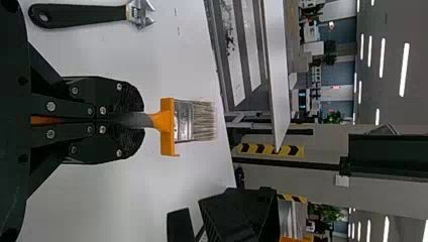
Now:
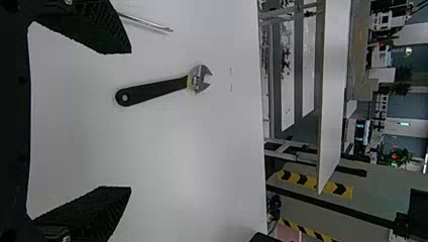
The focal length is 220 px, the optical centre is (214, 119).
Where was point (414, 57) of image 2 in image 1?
[336, 31]
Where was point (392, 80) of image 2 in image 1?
[322, 52]
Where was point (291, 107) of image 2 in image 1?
[240, 82]
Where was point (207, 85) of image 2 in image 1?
[151, 22]
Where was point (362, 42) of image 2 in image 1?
[294, 19]
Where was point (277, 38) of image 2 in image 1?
[218, 13]
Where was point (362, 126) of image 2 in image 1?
[304, 94]
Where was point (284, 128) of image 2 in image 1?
[236, 103]
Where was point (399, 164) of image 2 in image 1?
[335, 123]
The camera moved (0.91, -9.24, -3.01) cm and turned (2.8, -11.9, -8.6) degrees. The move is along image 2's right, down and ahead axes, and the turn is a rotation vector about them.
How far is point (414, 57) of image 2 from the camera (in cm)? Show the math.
Same point in image 1: (336, 31)
Lens distortion: small
Without the rotation = (336, 31) rotated by (-2.8, 11.9, 8.6) degrees = (415, 56)
Disparity in x = 415 - 414 = 1 px, too small to triangulate
Depth: about 962.8 cm
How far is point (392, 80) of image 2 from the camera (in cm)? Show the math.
Same point in image 1: (322, 52)
Lens distortion: small
Without the rotation = (322, 52) rotated by (-2.8, 11.9, 8.6) degrees = (394, 78)
Disparity in x = 394 - 392 = 2 px, too small to triangulate
Depth: about 818.6 cm
